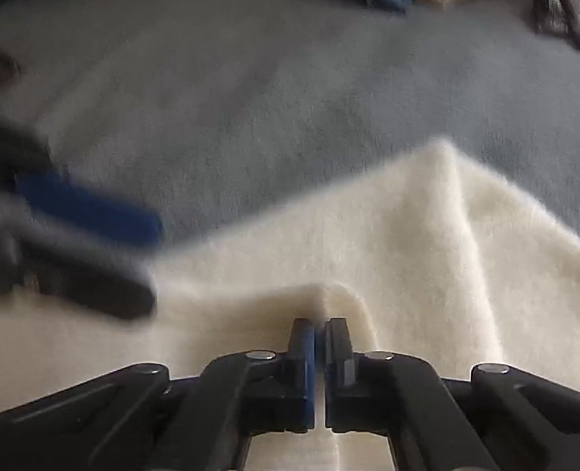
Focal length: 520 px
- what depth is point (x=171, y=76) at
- Depth: 355 millimetres.
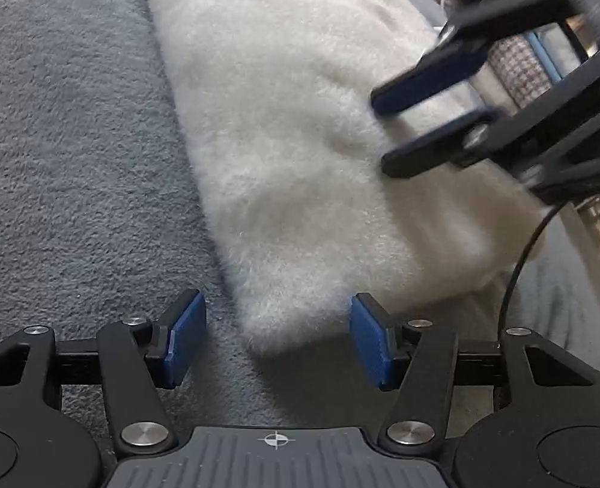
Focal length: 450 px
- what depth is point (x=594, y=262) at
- Depth: 596 millimetres.
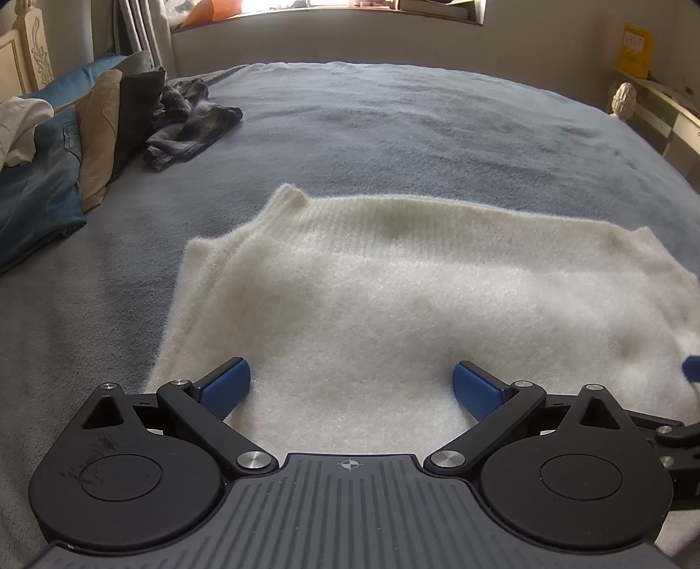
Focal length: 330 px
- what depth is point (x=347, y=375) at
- Depth: 141 millimetres.
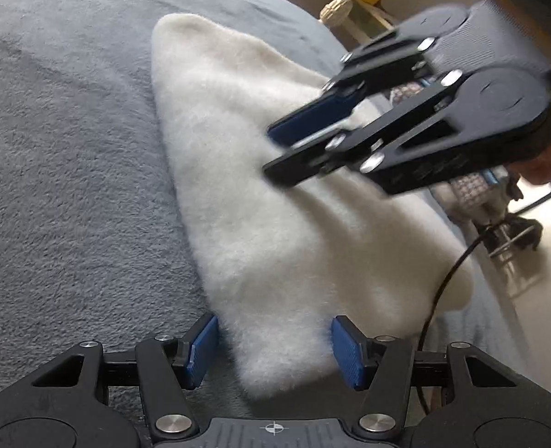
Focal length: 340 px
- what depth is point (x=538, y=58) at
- Depth: 101 millimetres.
